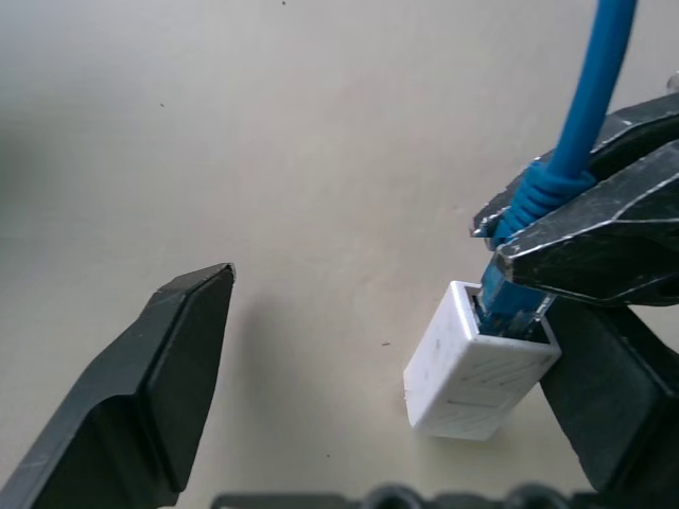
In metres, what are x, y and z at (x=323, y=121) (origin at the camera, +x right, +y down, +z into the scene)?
(-0.006, -0.045, 0.140)

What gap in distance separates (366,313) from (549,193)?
0.191ft

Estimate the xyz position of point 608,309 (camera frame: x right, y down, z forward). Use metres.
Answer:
(0.046, 0.009, 0.071)

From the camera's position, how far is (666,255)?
0.201ft

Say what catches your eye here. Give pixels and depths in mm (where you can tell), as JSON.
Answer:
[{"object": "blue cable", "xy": [594, 95]}, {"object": "white coupler", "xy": [477, 366], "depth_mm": 84}]

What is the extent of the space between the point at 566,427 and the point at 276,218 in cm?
8.6

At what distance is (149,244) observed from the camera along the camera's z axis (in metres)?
0.11

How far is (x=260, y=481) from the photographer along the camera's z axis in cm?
9.0

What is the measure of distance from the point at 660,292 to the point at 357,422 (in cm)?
6.7

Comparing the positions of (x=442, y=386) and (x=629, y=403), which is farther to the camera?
(x=442, y=386)

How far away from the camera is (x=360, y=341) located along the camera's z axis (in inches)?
4.26

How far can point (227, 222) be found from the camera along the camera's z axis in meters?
0.12

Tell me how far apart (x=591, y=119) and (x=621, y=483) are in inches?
2.21

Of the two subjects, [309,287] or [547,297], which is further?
[309,287]

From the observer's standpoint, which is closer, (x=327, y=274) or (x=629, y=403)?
(x=629, y=403)

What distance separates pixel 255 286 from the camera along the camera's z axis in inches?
4.35

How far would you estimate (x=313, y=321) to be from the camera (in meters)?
0.11

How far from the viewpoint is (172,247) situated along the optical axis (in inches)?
4.41
